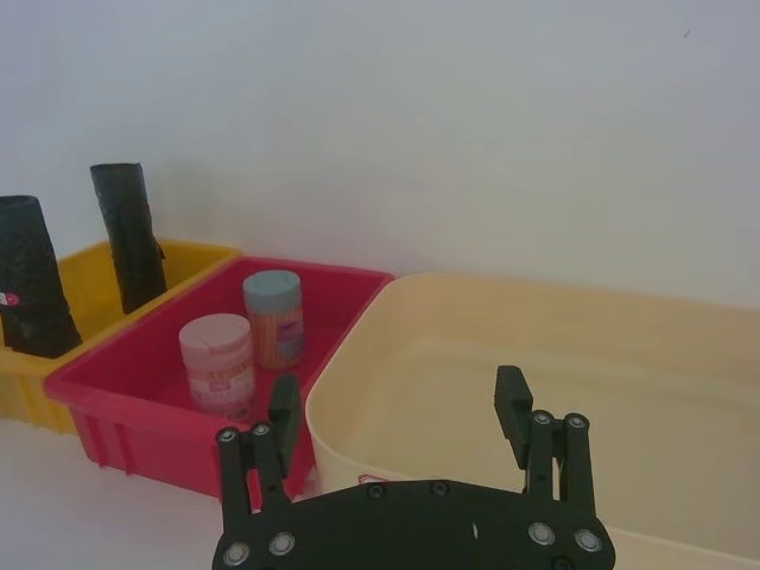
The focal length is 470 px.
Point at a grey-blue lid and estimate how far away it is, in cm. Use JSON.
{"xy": [273, 291], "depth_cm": 38.9}
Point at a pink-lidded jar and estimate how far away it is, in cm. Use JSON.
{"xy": [215, 341], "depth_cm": 31.8}
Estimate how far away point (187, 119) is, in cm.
47.7
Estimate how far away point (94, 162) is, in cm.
53.8
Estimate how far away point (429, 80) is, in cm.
38.4
